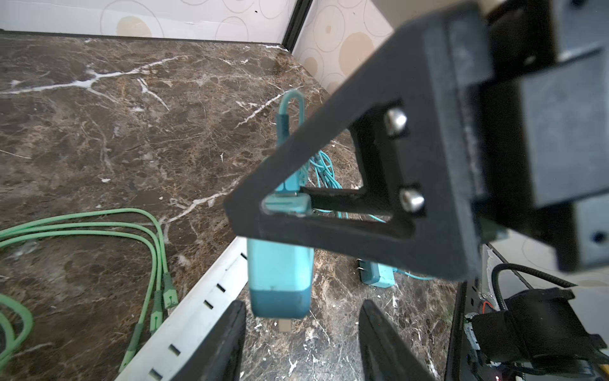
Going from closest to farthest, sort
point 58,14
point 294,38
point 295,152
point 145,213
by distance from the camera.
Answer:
point 295,152 < point 145,213 < point 58,14 < point 294,38

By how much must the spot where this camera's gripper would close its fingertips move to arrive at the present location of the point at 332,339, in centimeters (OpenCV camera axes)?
(3.7, 12.0, 16.3)

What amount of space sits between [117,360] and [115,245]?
9.3cm

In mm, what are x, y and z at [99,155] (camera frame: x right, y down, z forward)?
(-235, -38, 247)

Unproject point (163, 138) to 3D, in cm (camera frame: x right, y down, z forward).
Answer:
(-19.2, -6.7, 29.6)

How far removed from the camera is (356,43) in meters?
0.587

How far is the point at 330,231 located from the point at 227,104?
1.268 feet

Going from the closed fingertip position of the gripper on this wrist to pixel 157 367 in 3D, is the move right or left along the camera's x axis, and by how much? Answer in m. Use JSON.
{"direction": "left", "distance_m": 0.086}

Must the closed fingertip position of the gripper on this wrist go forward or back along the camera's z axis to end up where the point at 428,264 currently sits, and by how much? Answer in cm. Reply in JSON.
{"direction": "back", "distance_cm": 3.5}

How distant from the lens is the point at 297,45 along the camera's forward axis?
0.692 meters

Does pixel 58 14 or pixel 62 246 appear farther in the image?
pixel 58 14

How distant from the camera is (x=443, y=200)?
55 millimetres

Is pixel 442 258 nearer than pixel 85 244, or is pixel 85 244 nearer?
pixel 442 258

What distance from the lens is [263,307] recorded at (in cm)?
8.8

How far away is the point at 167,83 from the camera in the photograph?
0.351 m

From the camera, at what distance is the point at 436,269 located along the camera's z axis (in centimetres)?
6.0

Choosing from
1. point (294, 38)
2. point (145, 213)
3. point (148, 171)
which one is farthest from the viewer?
point (294, 38)

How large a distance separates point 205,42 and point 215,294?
506 millimetres

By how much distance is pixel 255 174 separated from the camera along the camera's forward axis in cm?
7.6

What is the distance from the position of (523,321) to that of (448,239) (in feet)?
1.274

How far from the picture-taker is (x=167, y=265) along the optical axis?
0.222 m

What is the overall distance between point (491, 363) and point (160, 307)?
1.549ft

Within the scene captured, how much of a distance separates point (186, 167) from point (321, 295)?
0.792 feet

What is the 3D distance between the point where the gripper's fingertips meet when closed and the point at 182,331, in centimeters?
9.7

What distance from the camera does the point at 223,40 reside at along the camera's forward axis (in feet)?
1.762

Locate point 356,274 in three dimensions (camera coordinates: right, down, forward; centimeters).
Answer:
(8.4, 12.1, 32.5)

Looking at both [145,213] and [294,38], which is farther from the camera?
[294,38]
